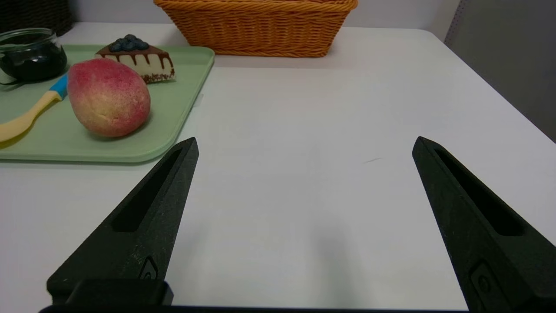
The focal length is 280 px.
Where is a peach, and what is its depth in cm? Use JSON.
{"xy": [109, 96], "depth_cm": 25.8}
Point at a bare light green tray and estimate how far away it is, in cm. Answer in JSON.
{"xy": [58, 140], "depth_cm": 29.0}
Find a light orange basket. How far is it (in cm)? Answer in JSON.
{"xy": [244, 27], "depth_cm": 41.8}
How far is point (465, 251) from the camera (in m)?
0.08
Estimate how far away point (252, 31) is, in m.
0.42
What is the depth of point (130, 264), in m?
0.07
